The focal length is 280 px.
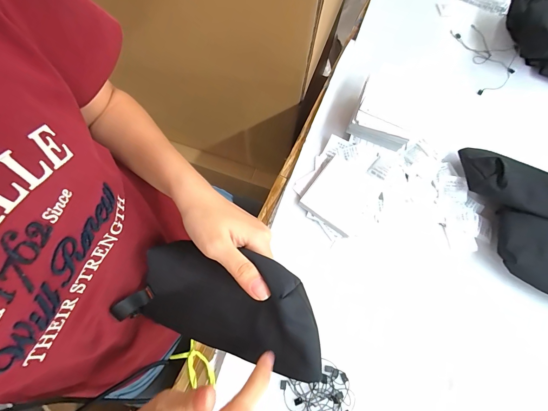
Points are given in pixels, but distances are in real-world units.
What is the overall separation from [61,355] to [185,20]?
50.8 centimetres

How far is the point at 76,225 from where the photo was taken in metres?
0.226

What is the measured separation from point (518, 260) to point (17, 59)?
57.1 cm

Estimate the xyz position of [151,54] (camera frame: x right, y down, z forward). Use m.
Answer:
(-0.238, -0.294, 0.548)

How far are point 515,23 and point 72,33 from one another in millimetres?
744

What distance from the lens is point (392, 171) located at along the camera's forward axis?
440mm

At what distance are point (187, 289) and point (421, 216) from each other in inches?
14.42

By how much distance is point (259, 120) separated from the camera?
61.6 centimetres

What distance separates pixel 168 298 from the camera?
0.278m

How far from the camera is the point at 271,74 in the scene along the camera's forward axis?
0.512m

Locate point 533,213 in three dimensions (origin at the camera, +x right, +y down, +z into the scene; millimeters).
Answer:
(375, 12, 407)

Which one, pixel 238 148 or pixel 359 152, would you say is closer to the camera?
pixel 359 152

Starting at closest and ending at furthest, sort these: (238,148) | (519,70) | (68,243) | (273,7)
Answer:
(68,243) < (273,7) < (519,70) < (238,148)

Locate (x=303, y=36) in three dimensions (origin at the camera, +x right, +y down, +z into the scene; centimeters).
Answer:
(4.4, -25.5, 42.6)

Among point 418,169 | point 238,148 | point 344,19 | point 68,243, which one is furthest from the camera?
point 344,19

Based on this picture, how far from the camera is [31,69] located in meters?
0.199

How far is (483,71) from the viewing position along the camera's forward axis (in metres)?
0.571

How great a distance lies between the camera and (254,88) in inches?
21.64

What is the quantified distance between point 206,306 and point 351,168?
1.021 feet

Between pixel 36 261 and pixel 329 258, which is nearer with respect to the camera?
pixel 36 261

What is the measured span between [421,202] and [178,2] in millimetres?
511

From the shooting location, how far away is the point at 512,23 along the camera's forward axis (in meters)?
0.555

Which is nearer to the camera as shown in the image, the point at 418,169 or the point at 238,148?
the point at 418,169
